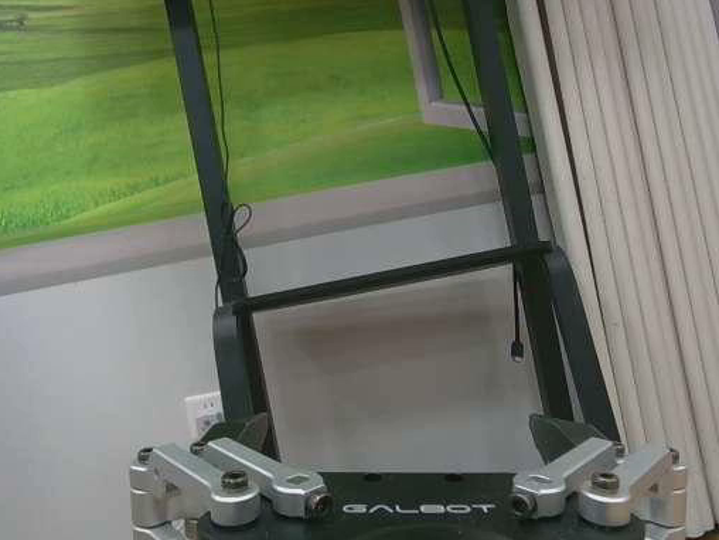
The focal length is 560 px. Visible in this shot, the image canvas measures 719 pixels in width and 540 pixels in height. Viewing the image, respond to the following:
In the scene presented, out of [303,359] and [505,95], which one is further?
[303,359]

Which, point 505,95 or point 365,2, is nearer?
point 505,95

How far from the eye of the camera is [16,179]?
1057mm

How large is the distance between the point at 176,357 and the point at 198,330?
6.7 centimetres

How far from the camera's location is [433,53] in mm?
1132

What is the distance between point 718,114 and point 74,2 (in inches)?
48.30

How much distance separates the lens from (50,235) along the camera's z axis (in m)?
1.05

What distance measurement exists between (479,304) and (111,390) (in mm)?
732

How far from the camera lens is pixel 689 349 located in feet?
3.22

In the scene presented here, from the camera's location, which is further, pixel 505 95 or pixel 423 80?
pixel 423 80

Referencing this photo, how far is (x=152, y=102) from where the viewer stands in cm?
108.4

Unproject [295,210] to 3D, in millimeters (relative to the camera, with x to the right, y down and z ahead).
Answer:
(-126, -115, 1093)

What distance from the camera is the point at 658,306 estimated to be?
0.98 m

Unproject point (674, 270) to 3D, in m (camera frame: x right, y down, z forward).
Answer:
(0.573, 0.000, 0.991)

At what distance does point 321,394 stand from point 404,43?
71.8 cm

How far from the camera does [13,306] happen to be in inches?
41.05

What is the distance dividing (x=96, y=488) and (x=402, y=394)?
608 millimetres

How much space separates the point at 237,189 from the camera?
108.6 cm

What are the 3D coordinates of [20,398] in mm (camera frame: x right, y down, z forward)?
(-635, 242, 1034)

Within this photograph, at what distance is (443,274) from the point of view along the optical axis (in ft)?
2.65

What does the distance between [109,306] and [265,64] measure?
555mm
